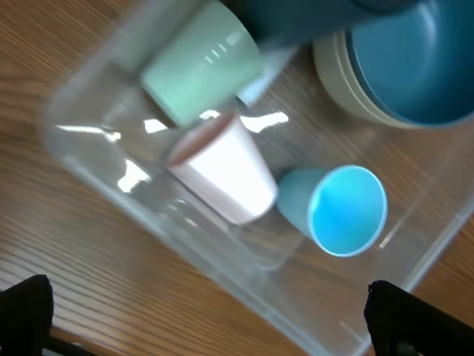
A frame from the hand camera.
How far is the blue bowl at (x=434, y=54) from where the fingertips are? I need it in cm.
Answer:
37 cm
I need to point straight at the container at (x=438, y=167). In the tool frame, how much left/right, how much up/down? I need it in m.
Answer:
0.29 m right, 0.09 m down
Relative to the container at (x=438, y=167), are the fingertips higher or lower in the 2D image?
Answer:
lower
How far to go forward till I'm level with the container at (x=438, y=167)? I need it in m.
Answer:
0.30 m
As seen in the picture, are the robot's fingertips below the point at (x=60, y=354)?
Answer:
no
